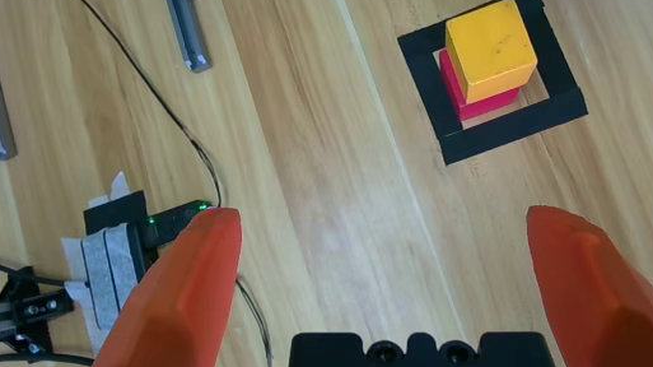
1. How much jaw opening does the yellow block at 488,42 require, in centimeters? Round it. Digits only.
4
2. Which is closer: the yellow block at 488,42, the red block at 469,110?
yellow block
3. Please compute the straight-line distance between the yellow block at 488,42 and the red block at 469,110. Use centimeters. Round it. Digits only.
6
